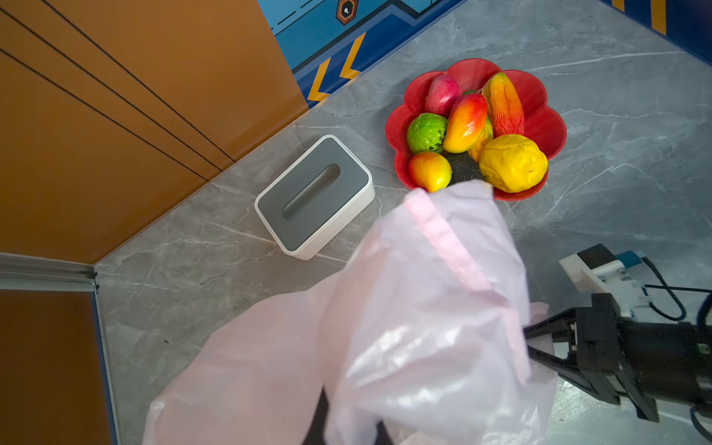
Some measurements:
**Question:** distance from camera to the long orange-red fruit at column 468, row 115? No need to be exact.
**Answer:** The long orange-red fruit at column 468, row 115 sits about 35 centimetres away.

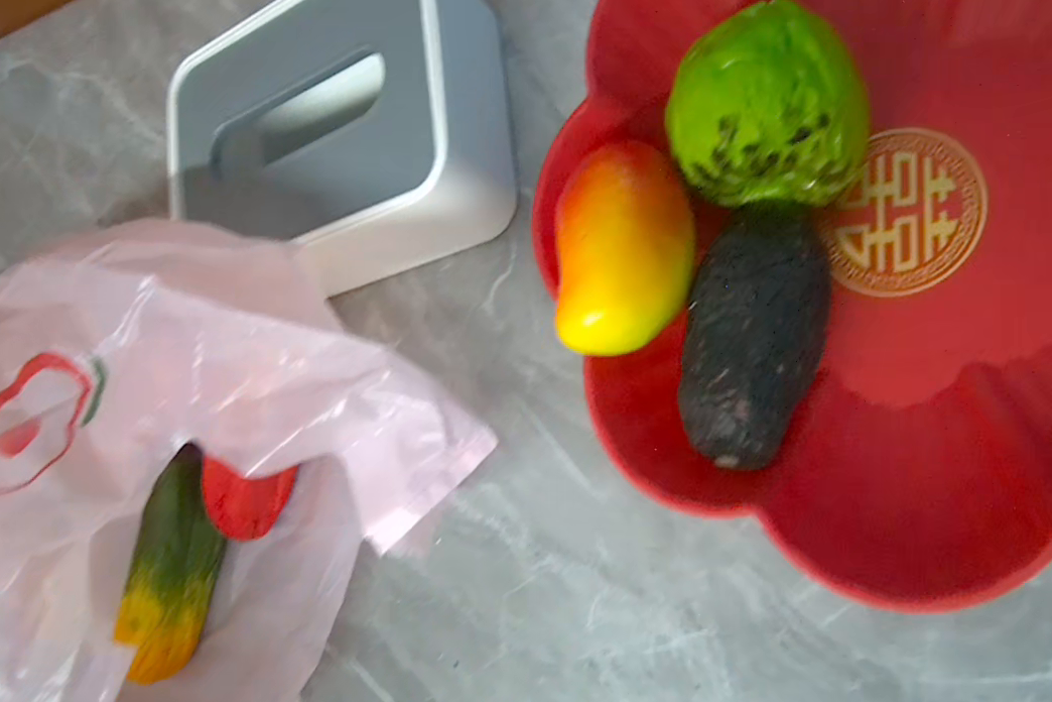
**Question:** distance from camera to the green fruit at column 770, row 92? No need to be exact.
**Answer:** The green fruit at column 770, row 92 sits about 22 centimetres away.

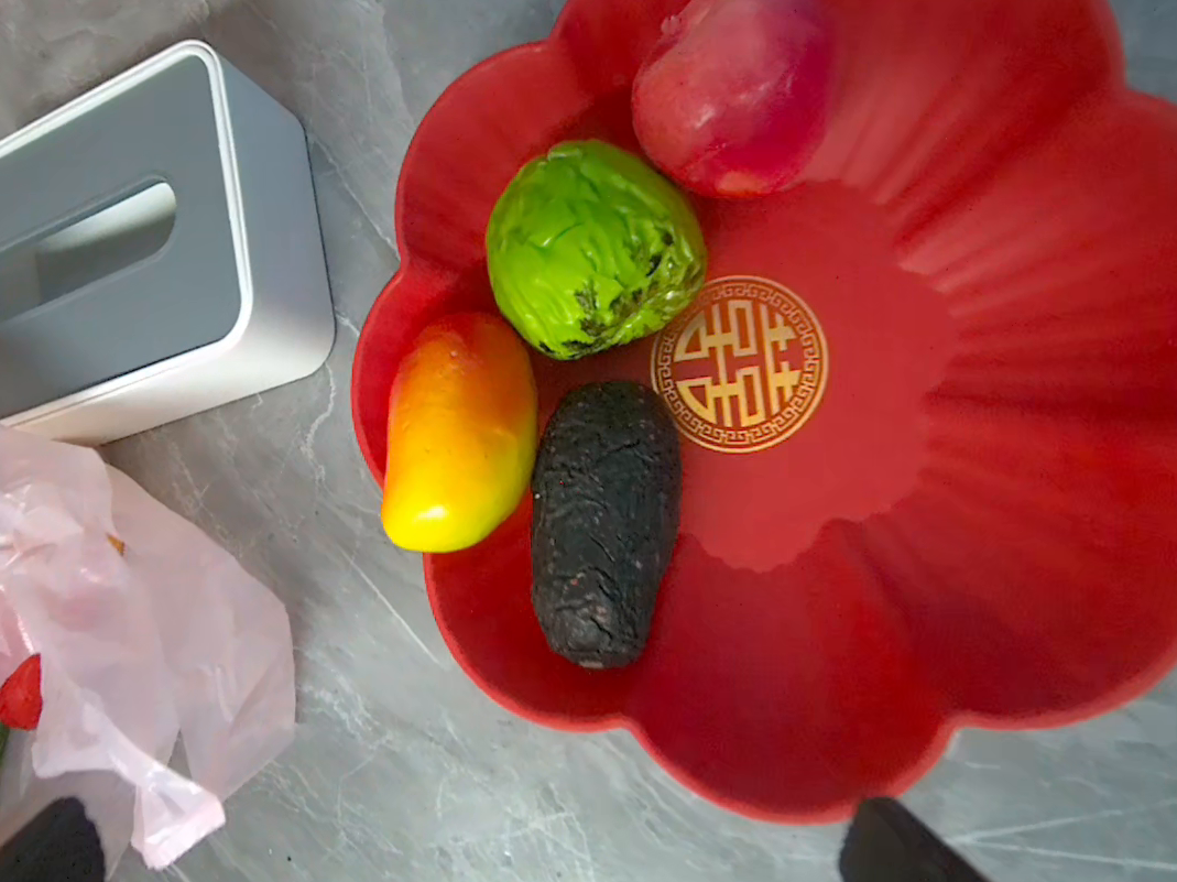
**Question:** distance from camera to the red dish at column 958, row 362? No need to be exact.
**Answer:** The red dish at column 958, row 362 sits about 24 centimetres away.

